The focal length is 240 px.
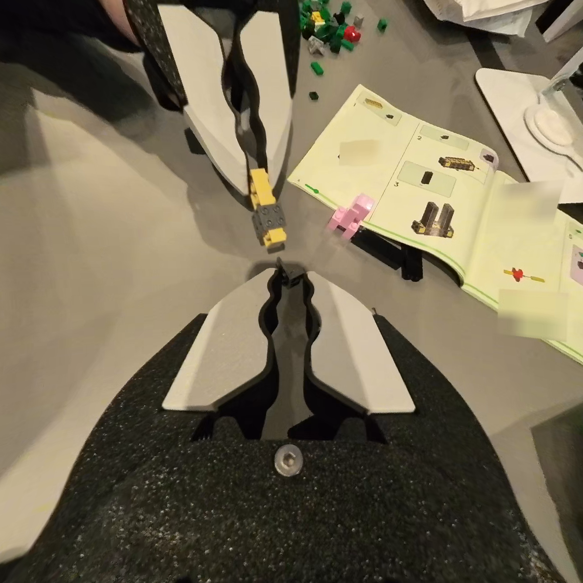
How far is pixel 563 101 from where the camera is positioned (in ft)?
1.199

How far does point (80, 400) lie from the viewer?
145 millimetres

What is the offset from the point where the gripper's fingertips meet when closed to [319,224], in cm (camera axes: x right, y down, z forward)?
(2.5, -5.0, 7.5)

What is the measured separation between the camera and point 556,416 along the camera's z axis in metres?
0.209

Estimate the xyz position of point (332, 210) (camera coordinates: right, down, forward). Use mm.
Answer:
(38, -74, 225)

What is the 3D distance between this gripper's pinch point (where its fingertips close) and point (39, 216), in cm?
18.3

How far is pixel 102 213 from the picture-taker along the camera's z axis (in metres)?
0.180

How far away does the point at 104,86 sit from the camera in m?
0.213

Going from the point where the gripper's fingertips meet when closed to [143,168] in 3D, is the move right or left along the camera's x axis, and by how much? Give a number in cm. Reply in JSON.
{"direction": "left", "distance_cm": 12.0}

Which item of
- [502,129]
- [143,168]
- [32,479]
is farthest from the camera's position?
[502,129]

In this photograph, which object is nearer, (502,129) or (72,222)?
(72,222)

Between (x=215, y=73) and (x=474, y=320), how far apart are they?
269 millimetres

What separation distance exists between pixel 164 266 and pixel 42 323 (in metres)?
0.078

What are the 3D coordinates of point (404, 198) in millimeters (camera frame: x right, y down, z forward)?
(110, -91, 239)

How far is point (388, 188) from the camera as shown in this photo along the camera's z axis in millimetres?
243

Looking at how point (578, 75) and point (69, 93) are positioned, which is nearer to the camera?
point (69, 93)

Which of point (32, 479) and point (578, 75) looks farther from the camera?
point (578, 75)

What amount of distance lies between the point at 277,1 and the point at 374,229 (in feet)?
0.527

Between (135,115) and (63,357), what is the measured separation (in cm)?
20.2

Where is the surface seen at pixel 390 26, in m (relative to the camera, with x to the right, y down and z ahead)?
(0.137, -0.367, 0.339)

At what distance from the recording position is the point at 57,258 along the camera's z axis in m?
0.165

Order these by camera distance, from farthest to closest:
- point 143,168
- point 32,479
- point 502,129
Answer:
point 502,129 → point 143,168 → point 32,479

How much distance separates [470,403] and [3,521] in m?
0.298

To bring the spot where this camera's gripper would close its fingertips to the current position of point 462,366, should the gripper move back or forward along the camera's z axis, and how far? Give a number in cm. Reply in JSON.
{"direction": "forward", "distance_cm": 6.2}

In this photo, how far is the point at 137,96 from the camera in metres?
0.217

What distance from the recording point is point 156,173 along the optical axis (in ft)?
0.653

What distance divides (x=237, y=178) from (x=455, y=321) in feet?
0.704
